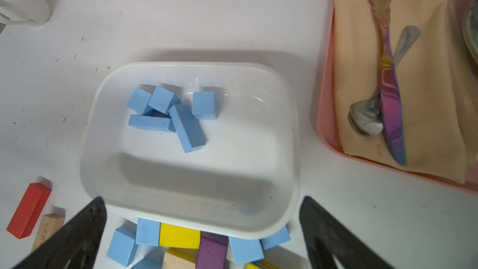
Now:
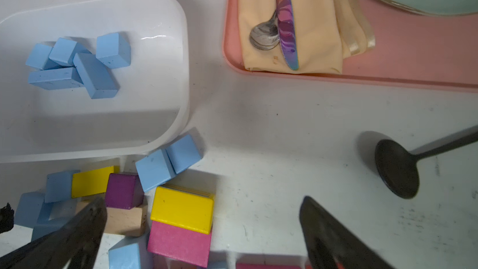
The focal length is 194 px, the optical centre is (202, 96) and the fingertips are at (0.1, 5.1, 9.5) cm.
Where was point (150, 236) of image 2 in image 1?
out of view
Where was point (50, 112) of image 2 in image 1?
[137, 151]
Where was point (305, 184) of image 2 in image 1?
out of view
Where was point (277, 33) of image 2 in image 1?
[382, 120]
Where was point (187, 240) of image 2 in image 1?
out of view
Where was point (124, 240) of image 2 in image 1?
out of view
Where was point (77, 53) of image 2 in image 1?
[174, 105]
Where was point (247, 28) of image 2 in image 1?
[346, 106]
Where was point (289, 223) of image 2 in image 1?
out of view
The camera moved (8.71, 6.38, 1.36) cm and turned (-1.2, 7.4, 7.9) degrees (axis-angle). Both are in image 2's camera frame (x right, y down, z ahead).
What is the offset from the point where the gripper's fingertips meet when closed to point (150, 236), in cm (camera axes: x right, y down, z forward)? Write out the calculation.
Same point in image 1: out of view, so can't triangulate
Estimated depth ≈ 19.0 cm
Right of the camera ≈ -5.1 cm
Down from the camera ≈ 12.8 cm
From the fingertips = (right, down, depth) - fingertips = (-5.1, 12.8, 19.0) - (0.1, 5.1, 9.5) = (-5.2, 7.7, 9.5) cm
Is that point where the fingertips would close? no
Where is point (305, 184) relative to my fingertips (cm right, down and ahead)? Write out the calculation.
Same point in image 1: out of view, so can't triangulate
Estimated depth ≈ 20.1 cm
Right of the camera ≈ 10.7 cm
Down from the camera ≈ 8.5 cm
From the fingertips = (right, down, depth) - fingertips = (10.7, 8.5, 20.1) - (0.1, 5.1, 9.5) = (10.6, 3.4, 10.6) cm
Is that point where the fingertips would close? no
